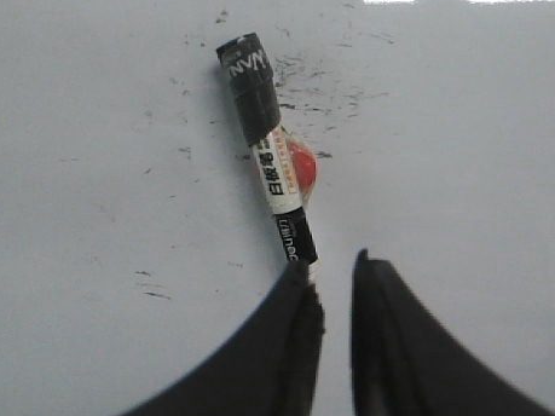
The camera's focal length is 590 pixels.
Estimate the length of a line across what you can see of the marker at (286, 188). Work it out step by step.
True size: about 11.9 cm
Endpoints: (236, 39), (315, 274)
Size in the image = sqrt((315 - 236)^2 + (274 - 39)^2) = 248 px
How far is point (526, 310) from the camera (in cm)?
33.4
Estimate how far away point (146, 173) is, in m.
0.295
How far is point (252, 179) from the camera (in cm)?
29.8
